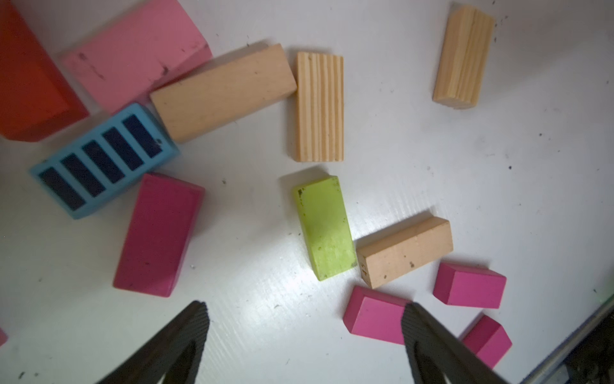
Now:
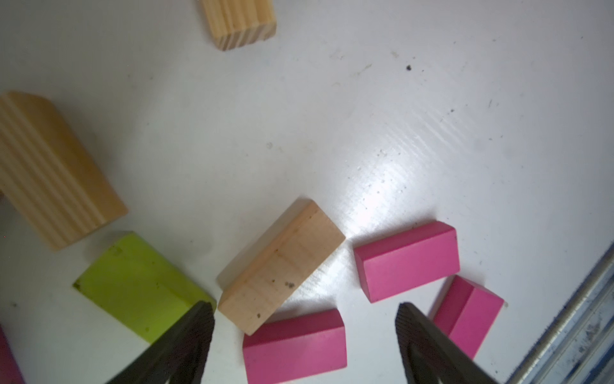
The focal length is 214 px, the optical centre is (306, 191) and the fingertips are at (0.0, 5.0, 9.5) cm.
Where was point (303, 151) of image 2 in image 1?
[442, 182]
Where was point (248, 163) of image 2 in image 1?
[413, 171]
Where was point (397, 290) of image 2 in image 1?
[463, 303]
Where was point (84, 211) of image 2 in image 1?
[334, 146]
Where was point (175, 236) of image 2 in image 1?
[353, 194]
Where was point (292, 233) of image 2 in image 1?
[429, 229]
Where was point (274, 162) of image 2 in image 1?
[425, 179]
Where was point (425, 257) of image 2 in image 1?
[486, 288]
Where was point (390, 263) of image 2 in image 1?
[468, 281]
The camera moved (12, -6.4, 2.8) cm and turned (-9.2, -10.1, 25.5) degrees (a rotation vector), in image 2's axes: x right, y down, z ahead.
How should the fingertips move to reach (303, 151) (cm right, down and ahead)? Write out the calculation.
In image 1: (442, 182)
Lens distortion: small
Corrected for the turn = (442, 182) rotated by (9.2, 10.1, -25.5) degrees = (480, 65)
Shift in x = 480 - 303 = 177 px
Pixels from centre = 480 - 306 = 174 px
Depth = (focal length · move right - pixels from centre · move ahead) / shift = (214 · 12 - 174 · 2.8) / 177 = (2568 - 487.2) / 177 = 2080.8 / 177 = 11.8 cm
Right of the camera ≈ -0.2 cm
Down from the camera ≈ -2.0 cm
Offset = (right, down, depth) - fingertips = (-0.2, -2.0, 11.8) - (0.0, 5.0, 9.5) = (-0.2, -7.0, 2.3) cm
Between the fingers? no
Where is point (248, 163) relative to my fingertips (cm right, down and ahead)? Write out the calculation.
In image 1: (413, 171)
Lens distortion: small
Corrected for the turn = (413, 171) rotated by (9.2, 10.1, -25.5) degrees = (440, 71)
Shift in x = 440 - 248 = 192 px
Pixels from centre = 440 - 306 = 134 px
Depth = (focal length · move right - pixels from centre · move ahead) / shift = (214 · 12 - 134 · 2.8) / 192 = (2568 - 375.2) / 192 = 2192.8 / 192 = 11.4 cm
Right of the camera = (x - centre x) · depth / focal length = (248 - 306) · 11.4 / 214 = -3.1 cm
Down from the camera = (y - centre y) · depth / focal length = (163 - 191) · 11.4 / 214 = -1.5 cm
Offset = (right, down, depth) - fingertips = (-3.1, -1.5, 11.4) - (0.0, 5.0, 9.5) = (-3.1, -6.5, 1.9) cm
Between the fingers? no
